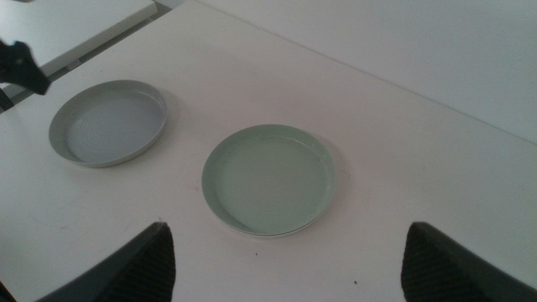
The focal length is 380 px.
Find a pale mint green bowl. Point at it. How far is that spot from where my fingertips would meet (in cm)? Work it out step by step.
Where the fingertips would meet: pixel (289, 251), depth ≈ 11.9 cm
Pale mint green bowl: pixel (270, 178), depth ≈ 54.3 cm
Ahead = object depth − fingertip depth = 54.3 − 11.9 = 42.4 cm
Right of the fingertips ≈ -0.4 cm
Down from the fingertips ≈ 0.9 cm
Total distance = √(ahead² + right² + down²) = √(42.4² + (-0.4)² + 0.9²) = 42.4 cm
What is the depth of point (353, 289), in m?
0.447
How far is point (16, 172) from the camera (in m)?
0.575
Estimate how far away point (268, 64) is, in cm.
70.5
